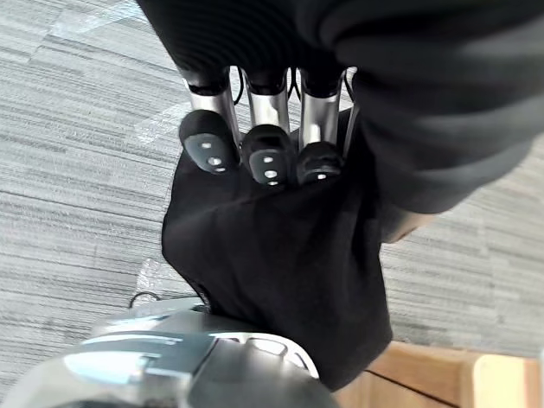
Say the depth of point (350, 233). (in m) 0.104 metres
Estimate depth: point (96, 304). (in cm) 52.2 centimetres
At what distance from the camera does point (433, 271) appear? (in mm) 742 millimetres
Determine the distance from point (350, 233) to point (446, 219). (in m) 0.850 metres
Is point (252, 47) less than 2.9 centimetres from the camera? No
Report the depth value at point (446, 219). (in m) 0.786 metres
